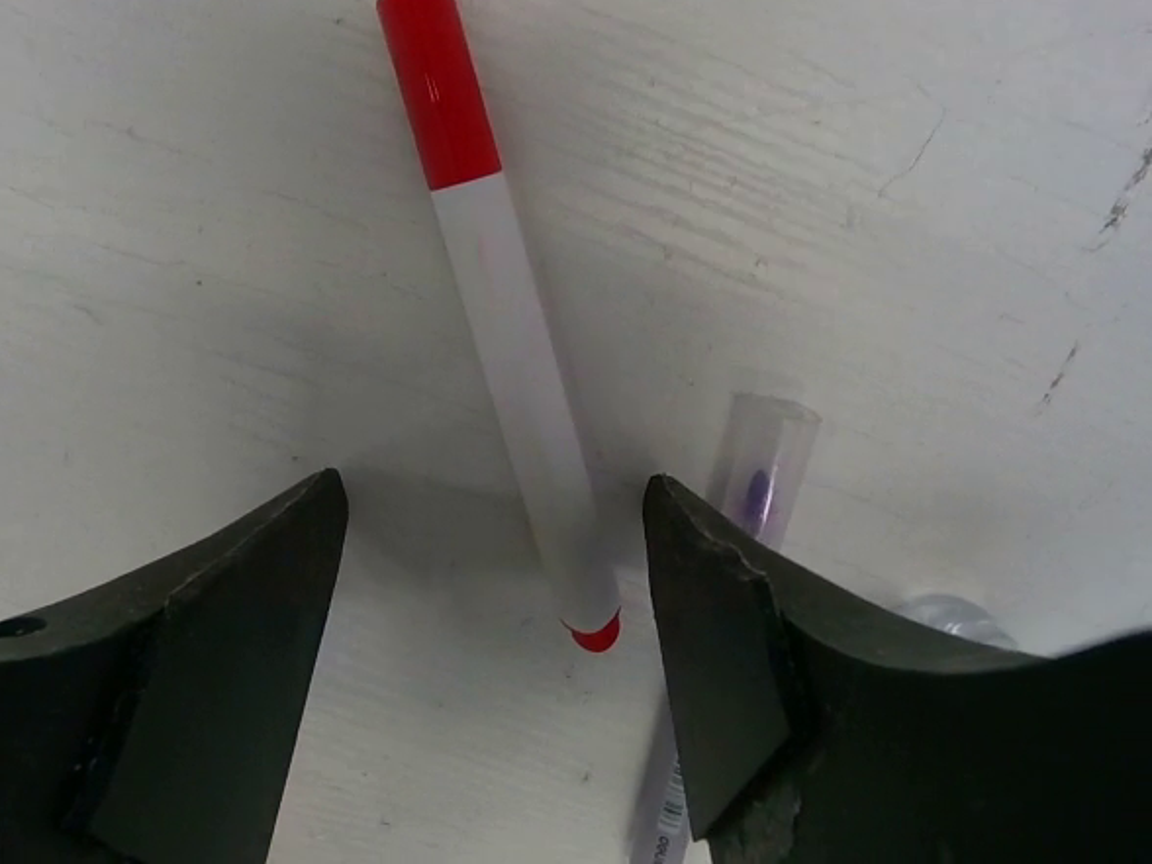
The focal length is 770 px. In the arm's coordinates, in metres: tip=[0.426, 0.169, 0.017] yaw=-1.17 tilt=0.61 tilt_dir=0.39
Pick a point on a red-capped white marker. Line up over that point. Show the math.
Red-capped white marker: pixel (418, 10)
Spot straight below the gripper: (493, 490)
Offset right in the image ~ -0.011 m
Offset up in the image ~ 0.083 m
Image right, in the arm's axes = (cos(yaw), sin(yaw)) = (cos(-1.17), sin(-1.17)) = (0.390, -0.921)
Image up, in the arm's axes = (-sin(yaw), cos(yaw)) = (0.921, 0.390)
Move = offset right * image right + offset up * image up = -0.011 * (0.390, -0.921) + 0.083 * (0.921, 0.390) = (0.072, 0.043) m
Target = tip + move = (0.426, 0.169) + (0.072, 0.043) = (0.498, 0.212) m
Length of the move = sqrt(0.072**2 + 0.043**2) = 0.084 m
Lined up before moving (within 0.02 m)? 0.084 >= 0.02, so no
